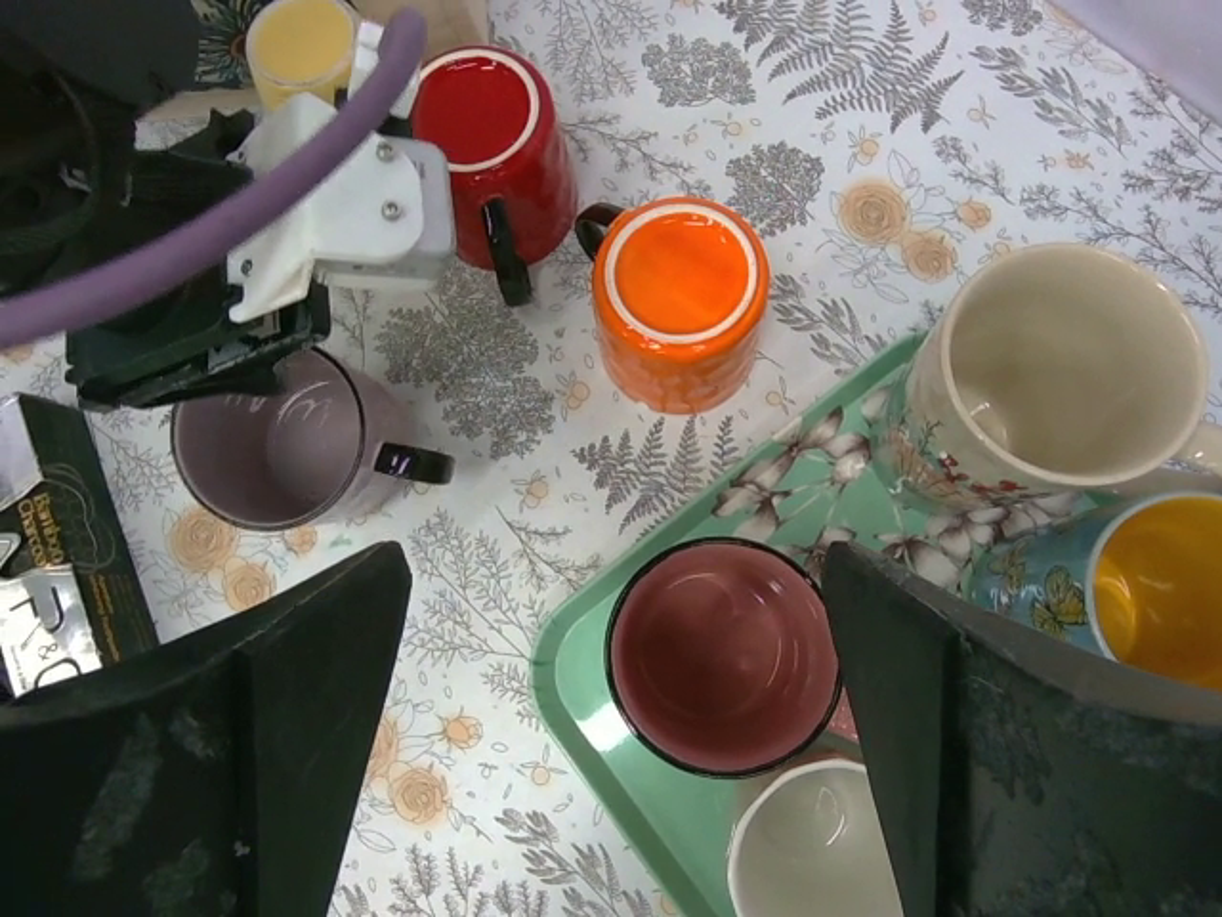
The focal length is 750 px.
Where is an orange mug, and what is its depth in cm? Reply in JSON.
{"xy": [680, 262], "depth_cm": 34.6}
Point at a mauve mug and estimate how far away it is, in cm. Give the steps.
Location: (722, 669)
Opposite edges: (691, 543), (749, 775)
Span in the image = √((749 - 691)² + (775 - 543)²) = 239 px
Physical span ≈ 8.4 cm
Depth = focal length × physical span / span in the image = 750 × 8.4 / 239 = 26.4 cm
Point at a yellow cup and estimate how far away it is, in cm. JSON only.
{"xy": [302, 39], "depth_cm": 36.0}
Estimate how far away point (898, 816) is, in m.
0.112
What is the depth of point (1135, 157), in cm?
43.2
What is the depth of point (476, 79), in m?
0.371
